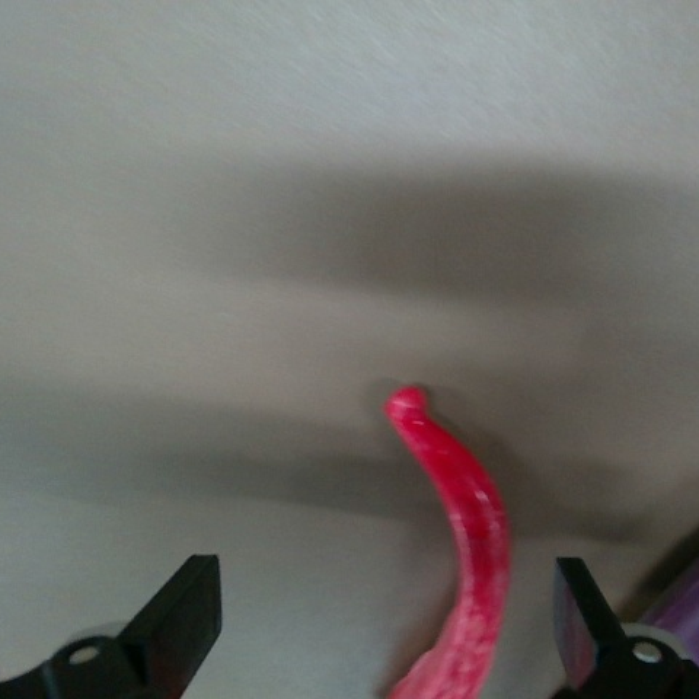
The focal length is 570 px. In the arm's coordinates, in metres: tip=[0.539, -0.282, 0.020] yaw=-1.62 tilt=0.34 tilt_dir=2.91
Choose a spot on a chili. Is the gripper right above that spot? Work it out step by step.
Chili: at (462, 540)
Where the gripper would land: (398, 505)
Gap right in the image ≈ 0.021 m
Gap up in the image ≈ -0.004 m
Image right, in the arm's axes = (cos(yaw), sin(yaw)) = (cos(-1.62), sin(-1.62)) = (-0.049, -0.999)
Image up, in the arm's axes = (-sin(yaw), cos(yaw)) = (0.999, -0.049)
Move = gap right × image right + gap up × image up = 0.021 × (-0.049, -0.999) + (-0.004) × (0.999, -0.049) = (-0.005, -0.021) m
New position = tip + move = (0.539, -0.282) + (-0.005, -0.021) = (0.534, -0.303) m
Distance to move = √((-0.005)² + (-0.021)²) = 0.022 m
Lined up (within 0.02 m)? 0.022 ≥ 0.02, so no
